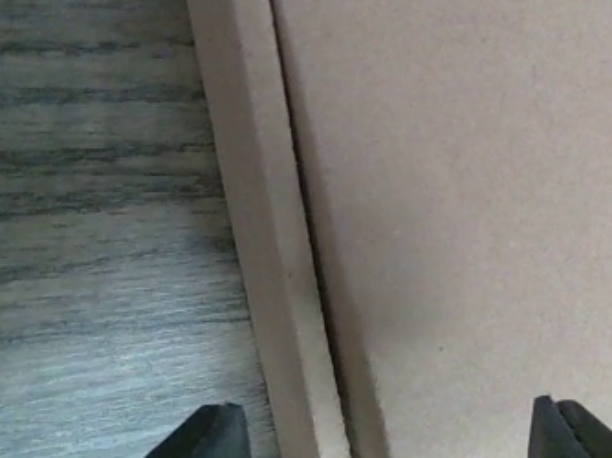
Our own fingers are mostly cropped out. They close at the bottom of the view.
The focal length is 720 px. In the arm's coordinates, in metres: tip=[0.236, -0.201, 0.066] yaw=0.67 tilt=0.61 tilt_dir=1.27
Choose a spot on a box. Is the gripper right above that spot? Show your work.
Box: pixel (592, 129)
Where the gripper would land: (310, 380)
Offset right in the picture ≈ 0.056 m
Offset up in the picture ≈ 0.041 m
Picture right, in the arm's axes = (cos(yaw), sin(yaw)) = (cos(0.67), sin(0.67)) = (0.784, 0.621)
Picture up, in the arm's axes = (-sin(yaw), cos(yaw)) = (-0.621, 0.784)
Move = offset right × picture right + offset up × picture up = 0.056 × (0.784, 0.621) + 0.041 × (-0.621, 0.784) = (0.018, 0.067) m
Target = tip + move = (0.236, -0.201) + (0.018, 0.067) = (0.254, -0.134) m
Length of the move = √(0.018² + 0.067²) = 0.069 m
Lined up (within 0.02 m)? 0.069 ≥ 0.02, so no
